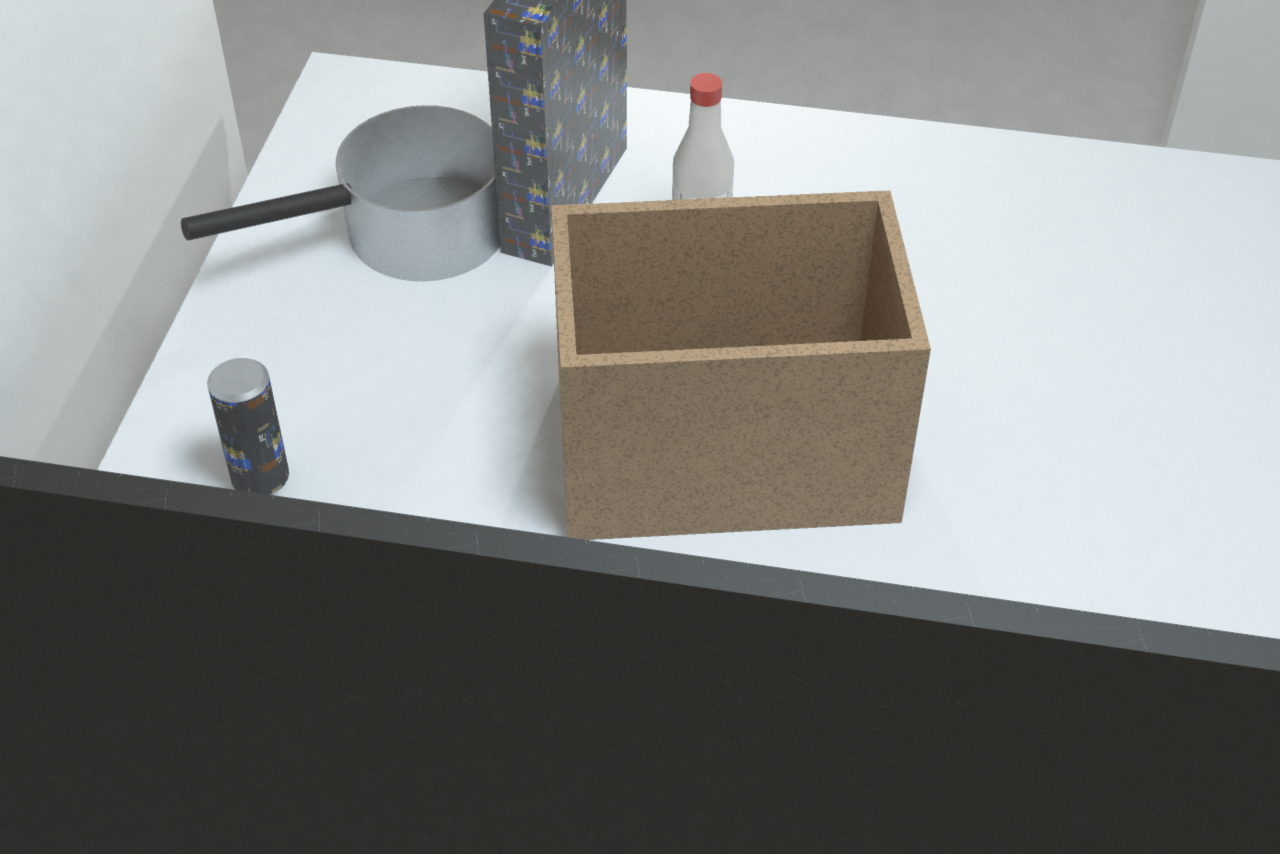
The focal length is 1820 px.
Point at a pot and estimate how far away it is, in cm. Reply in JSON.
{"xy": [399, 177], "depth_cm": 194.5}
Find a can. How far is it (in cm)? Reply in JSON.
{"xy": [248, 425], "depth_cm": 157.7}
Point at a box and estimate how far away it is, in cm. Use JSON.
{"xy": [553, 110], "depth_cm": 173.9}
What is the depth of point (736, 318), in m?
1.690
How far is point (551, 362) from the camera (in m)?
1.769
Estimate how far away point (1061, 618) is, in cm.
91.3
